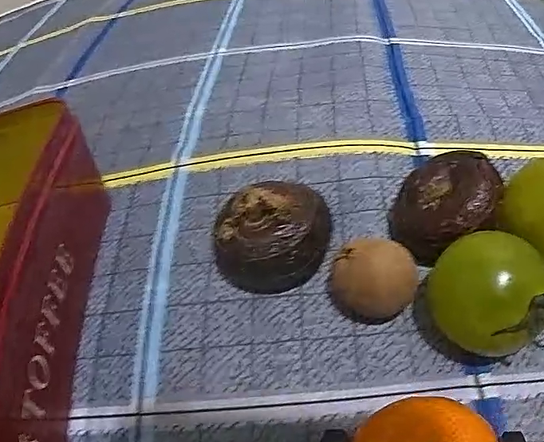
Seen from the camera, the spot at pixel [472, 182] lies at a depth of 144 millimetres.
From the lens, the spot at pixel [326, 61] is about 263 millimetres away.
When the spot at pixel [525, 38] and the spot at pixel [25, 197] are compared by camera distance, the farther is the spot at pixel [525, 38].
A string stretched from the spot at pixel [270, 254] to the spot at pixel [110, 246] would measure 76 millimetres.
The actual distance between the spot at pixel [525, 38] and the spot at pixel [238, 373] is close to 272 millimetres.
